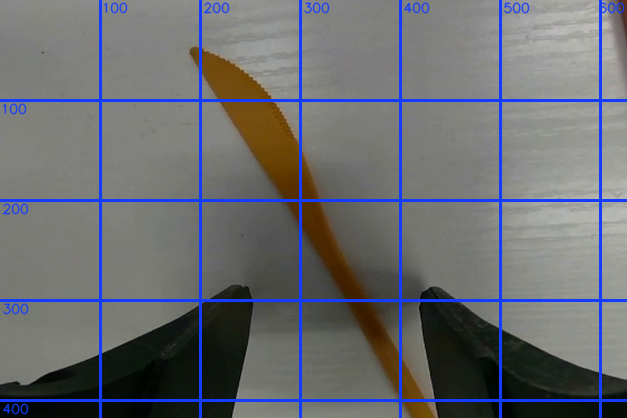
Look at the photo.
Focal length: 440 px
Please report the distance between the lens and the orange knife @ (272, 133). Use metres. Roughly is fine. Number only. 0.13
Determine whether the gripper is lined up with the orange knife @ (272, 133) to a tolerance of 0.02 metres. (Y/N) N
